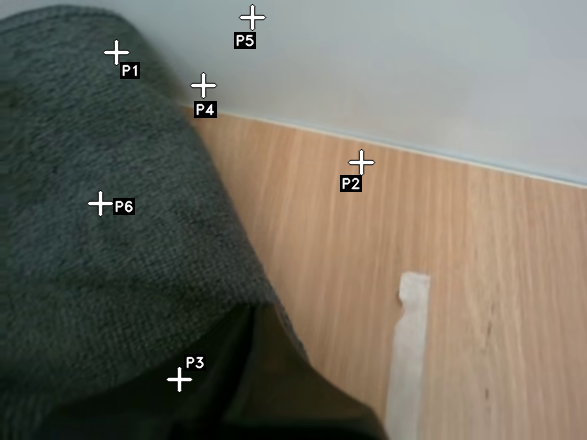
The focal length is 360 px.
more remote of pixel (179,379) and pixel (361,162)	pixel (361,162)
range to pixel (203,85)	6 inches
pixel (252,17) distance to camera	5 inches
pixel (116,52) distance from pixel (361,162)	4 inches
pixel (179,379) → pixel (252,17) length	4 inches
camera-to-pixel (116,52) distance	5 inches
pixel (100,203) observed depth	5 inches
